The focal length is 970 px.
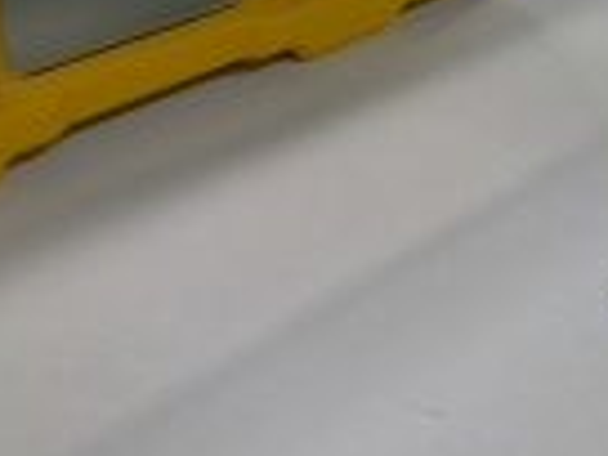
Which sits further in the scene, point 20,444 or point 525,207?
point 525,207

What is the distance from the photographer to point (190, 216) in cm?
29.9

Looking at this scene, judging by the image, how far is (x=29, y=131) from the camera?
0.981 ft

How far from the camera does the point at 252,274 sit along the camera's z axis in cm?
28.0

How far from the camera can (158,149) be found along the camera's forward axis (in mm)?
326

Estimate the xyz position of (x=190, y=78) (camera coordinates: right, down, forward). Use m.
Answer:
(-0.044, -0.055, 0.367)

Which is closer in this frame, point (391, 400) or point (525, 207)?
point (391, 400)

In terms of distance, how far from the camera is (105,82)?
319 mm

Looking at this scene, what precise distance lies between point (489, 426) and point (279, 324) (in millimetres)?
61

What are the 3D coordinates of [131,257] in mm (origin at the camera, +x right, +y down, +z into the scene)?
(-51, 9, 280)

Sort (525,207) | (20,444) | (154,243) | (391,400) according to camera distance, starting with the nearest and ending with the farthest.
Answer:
1. (20,444)
2. (391,400)
3. (154,243)
4. (525,207)

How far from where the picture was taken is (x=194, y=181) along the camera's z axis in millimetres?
314

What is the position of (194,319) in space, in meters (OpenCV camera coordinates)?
(-0.030, 0.025, 0.260)

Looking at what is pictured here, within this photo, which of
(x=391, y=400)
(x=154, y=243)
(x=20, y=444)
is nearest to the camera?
(x=20, y=444)

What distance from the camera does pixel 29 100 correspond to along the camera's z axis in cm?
29.8

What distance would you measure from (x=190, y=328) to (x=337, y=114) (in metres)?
0.128

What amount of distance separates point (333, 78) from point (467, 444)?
0.181 meters

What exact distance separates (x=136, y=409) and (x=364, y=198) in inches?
4.57

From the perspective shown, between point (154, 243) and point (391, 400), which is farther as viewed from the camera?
point (154, 243)

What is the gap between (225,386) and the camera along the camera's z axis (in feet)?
0.795

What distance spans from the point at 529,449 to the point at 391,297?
6.1 cm

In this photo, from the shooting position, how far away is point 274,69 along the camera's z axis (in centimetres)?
38.0
